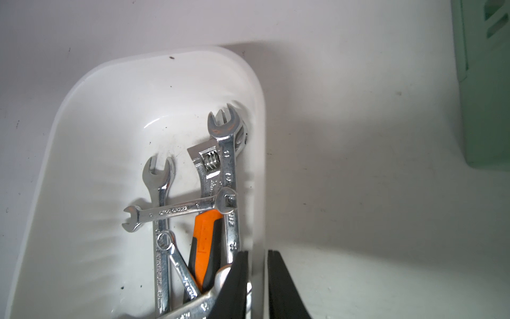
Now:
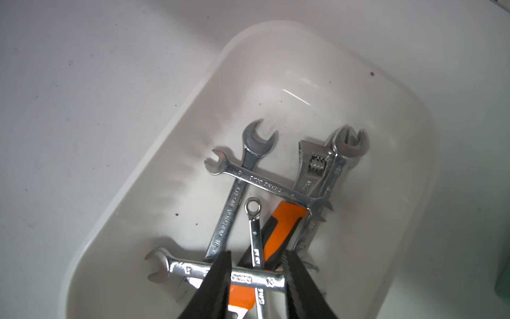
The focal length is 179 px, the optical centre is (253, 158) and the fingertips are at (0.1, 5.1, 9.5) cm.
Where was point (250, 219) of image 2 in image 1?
[169, 254]
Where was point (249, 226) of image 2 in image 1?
[172, 260]
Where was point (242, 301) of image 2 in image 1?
out of view
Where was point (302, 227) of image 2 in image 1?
[226, 228]
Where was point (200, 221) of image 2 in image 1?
[143, 281]
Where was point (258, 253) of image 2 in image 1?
[189, 282]
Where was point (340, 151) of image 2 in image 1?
[222, 133]
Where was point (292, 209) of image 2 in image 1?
[206, 217]
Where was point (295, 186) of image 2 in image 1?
[202, 193]
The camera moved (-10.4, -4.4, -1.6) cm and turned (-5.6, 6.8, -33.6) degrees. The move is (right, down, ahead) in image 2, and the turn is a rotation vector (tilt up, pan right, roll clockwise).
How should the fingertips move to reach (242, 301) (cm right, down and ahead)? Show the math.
Same point in image 1: out of view, so can't triangulate
Depth ~ 14.8 cm
Right of the camera ~ -0.9 cm
Down from the camera ~ 11.0 cm
Offset = (right, down, depth) - fingertips = (-0.9, 11.0, 14.8) - (0.1, 5.1, 9.5) = (-1.0, 5.9, 5.3) cm
Would the fingertips close on that exact spot? no
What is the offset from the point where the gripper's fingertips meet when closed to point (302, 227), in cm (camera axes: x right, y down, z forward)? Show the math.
Same point in image 1: (226, 228)
Lens distortion: small
With the camera's turn undone = (226, 228) rotated by (5.6, -6.8, 33.6) degrees = (176, 179)
Parallax in x = 176 - 302 = -126 px
Pixels from centre = 176 - 253 = -77 px
Depth = (focal length * move right - pixels from centre * move ahead) / parallax = (179 * (-10.4) - (-77) * (-1.6)) / (-126) = (-1861.6 - 123.2) / (-126) = -1984.8 / (-126) = 15.8 cm
Right of the camera ~ 4.3 cm
Down from the camera ~ 5.6 cm
Offset = (right, down, depth) - fingertips = (4.3, 5.6, 15.8) - (0.1, 5.1, 9.5) = (4.2, 0.5, 6.3) cm
Would the fingertips close on that exact spot? no
